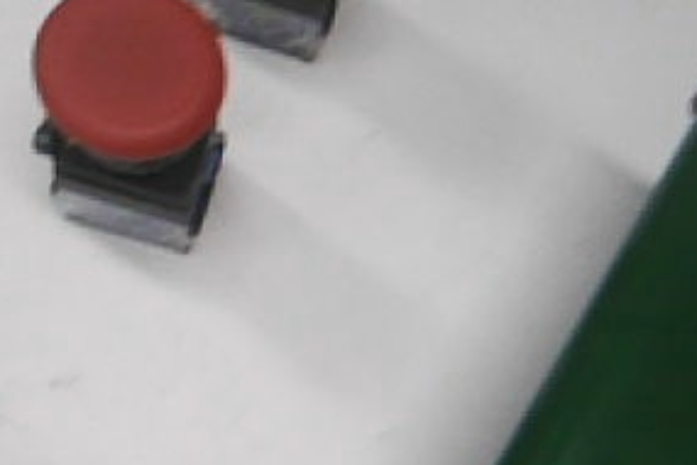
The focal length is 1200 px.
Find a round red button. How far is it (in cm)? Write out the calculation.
Pixel: (128, 57)
Endpoints: (35, 70), (223, 70)
Apparent size = 223 − 35 = 188 px
True size ≈ 3.7 cm
Depth = focal length × true size ÷ apparent size = 1200 × 3.7 ÷ 188 = 23.6 cm
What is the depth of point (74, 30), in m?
0.239
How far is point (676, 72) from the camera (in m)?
0.339
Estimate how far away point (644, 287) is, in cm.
25.3
